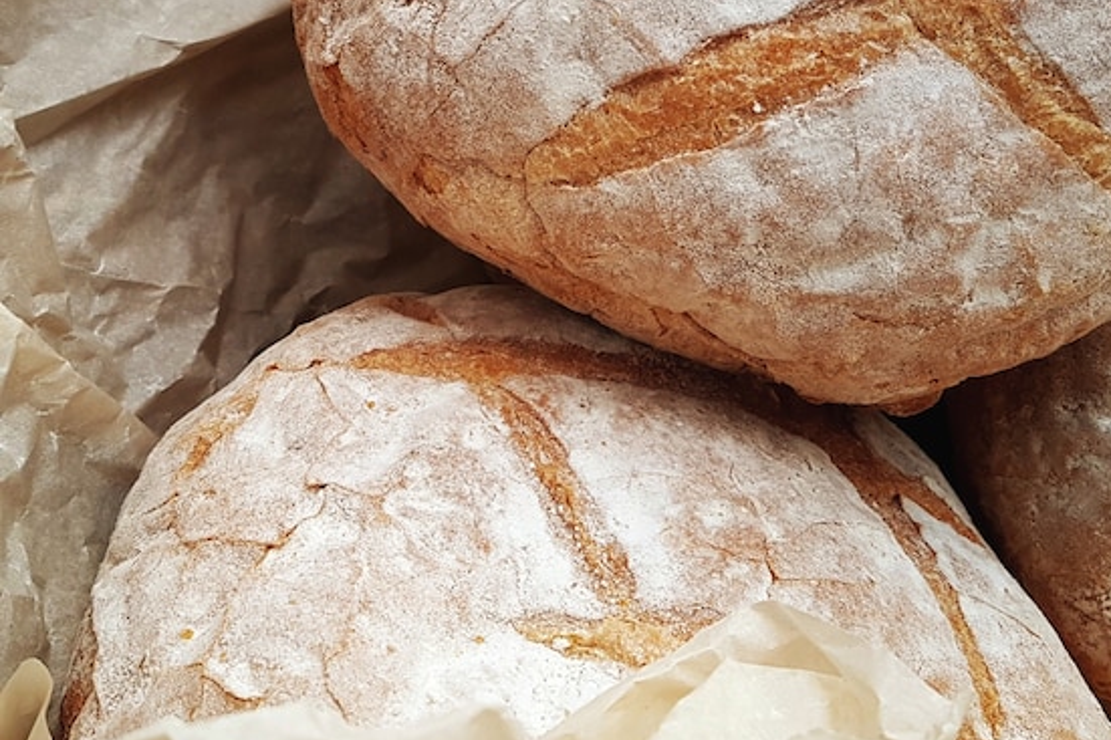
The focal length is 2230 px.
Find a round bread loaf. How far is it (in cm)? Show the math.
Position in the image: (581, 561)
Endpoints: (146, 472), (1097, 706)
Span in the image = sqrt((1097 - 146)^2 + (706 - 472)^2) = 979 px
True span: about 21.2 cm
Depth = focal length * true span / span in the image = 2230 * 21.2 / 979 = 48.3 cm
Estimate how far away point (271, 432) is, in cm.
50.0
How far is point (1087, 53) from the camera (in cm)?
47.8
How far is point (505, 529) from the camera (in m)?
0.472
